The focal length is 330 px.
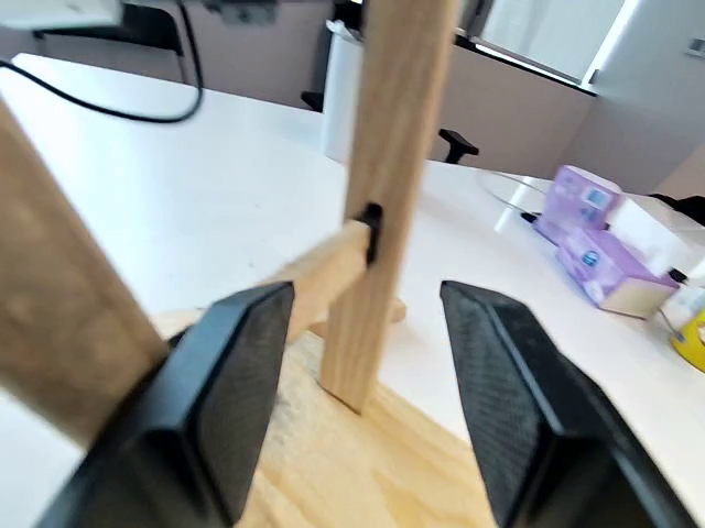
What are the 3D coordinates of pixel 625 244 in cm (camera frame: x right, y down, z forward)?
(37.7, -4.8, 47.3)

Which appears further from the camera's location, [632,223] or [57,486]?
[632,223]

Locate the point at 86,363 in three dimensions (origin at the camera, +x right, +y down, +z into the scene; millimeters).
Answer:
(-43, 13, 52)

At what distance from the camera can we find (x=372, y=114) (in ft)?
0.43

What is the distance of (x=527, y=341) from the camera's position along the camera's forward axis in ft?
0.22

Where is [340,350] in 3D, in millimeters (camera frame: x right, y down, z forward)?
(-11, 44, 203)

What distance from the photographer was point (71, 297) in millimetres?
51

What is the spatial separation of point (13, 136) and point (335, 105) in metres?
0.53

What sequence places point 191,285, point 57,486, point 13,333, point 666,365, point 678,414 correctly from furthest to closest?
point 666,365 → point 678,414 → point 191,285 → point 57,486 → point 13,333

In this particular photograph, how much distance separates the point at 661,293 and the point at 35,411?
58.4 centimetres

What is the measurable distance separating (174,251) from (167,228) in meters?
0.04

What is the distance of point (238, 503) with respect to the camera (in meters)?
0.07

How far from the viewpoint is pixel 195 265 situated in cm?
29.4

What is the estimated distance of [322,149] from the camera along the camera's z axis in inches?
22.58

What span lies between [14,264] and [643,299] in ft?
1.90

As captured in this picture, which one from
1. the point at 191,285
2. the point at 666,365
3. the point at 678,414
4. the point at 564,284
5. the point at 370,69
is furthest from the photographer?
the point at 564,284

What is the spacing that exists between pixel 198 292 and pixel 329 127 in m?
0.38

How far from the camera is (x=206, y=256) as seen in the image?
307 millimetres

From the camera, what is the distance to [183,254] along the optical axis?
0.30 meters

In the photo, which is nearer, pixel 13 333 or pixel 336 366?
pixel 13 333

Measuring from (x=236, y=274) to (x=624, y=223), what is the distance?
1.725ft

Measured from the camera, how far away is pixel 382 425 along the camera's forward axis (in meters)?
0.22

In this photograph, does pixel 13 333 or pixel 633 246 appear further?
pixel 633 246
